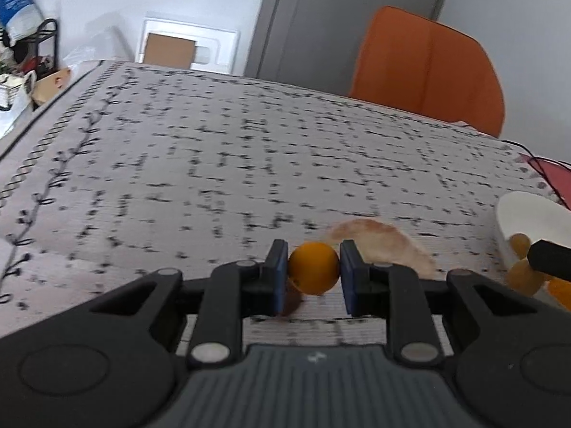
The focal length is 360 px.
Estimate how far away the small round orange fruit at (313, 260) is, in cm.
14.0
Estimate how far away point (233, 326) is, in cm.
6.9
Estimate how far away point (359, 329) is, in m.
0.199
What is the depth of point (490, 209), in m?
0.372
